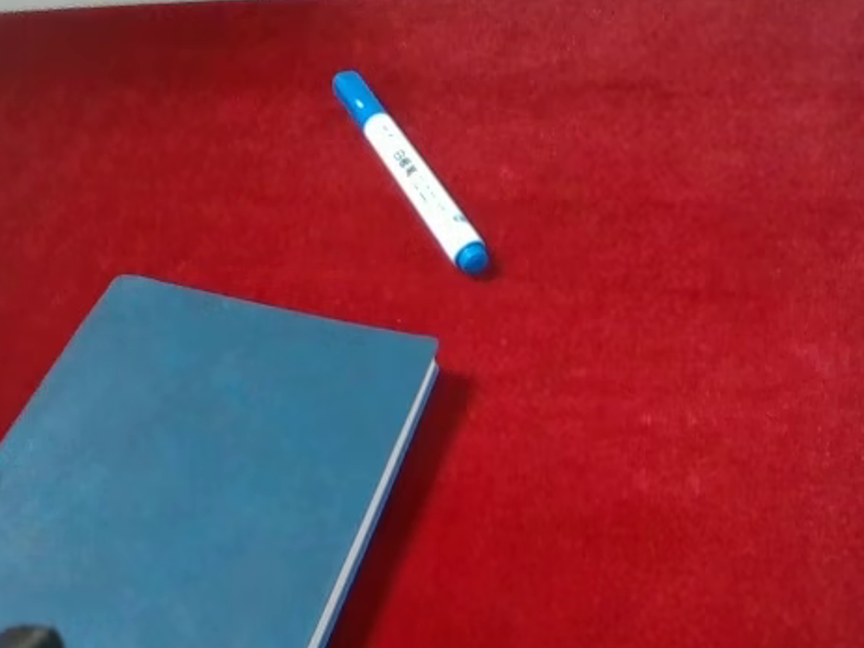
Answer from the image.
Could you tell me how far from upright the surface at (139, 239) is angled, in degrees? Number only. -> 90
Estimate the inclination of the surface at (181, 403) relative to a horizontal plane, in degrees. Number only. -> 2
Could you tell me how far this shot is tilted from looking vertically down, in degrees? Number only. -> 40
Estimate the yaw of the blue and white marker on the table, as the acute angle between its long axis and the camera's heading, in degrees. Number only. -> 22
